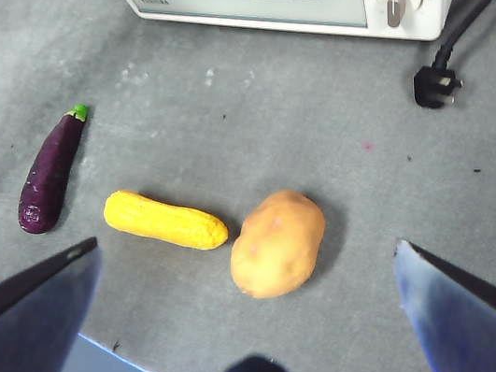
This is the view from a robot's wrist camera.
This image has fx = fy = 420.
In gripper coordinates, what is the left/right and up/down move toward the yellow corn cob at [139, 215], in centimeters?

It's 10 cm to the left and 11 cm down in the gripper's frame.

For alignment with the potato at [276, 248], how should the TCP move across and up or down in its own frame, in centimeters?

In gripper coordinates, pointing the fingers straight at the potato at [276, 248] calls for a shift of 2 cm to the right and 10 cm down.

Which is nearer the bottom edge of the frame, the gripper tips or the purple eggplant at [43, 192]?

The gripper tips are nearer the bottom of the frame than the purple eggplant at [43, 192].

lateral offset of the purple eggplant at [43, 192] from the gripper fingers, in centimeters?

It comes to 22 cm to the left.

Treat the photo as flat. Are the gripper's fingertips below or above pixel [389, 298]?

The gripper's fingertips appear above pixel [389, 298] in the photo.

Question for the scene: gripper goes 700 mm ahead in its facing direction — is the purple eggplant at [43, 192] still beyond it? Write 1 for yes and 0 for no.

0

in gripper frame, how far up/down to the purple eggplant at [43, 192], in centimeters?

Shift 12 cm down.

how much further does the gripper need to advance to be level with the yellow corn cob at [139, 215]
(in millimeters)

That'd be 235 mm.

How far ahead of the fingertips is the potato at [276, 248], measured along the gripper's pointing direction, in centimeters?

It's 16 cm.

